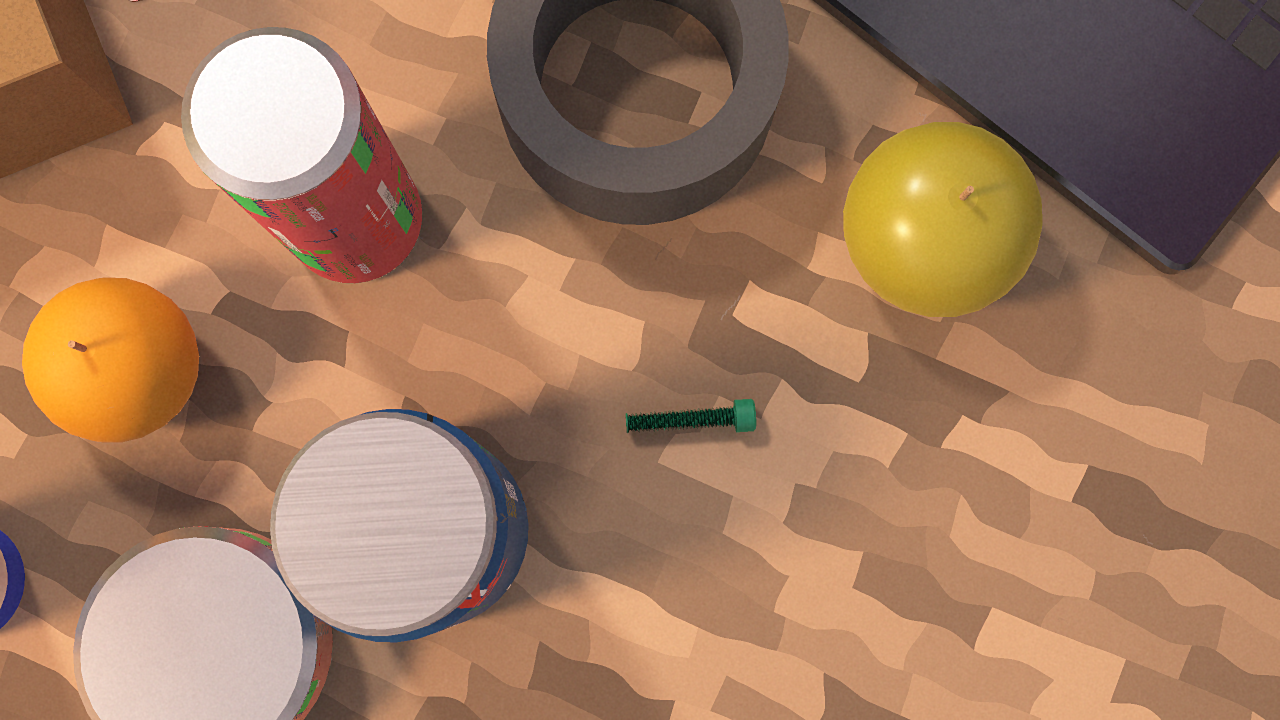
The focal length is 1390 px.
distance from camera to the jar located at (397, 526) - 16.1 inches.
measured depth of the bolt located at (698, 418) - 20.5 inches.
camera-to-can located at (199, 633) distance - 19.0 inches.
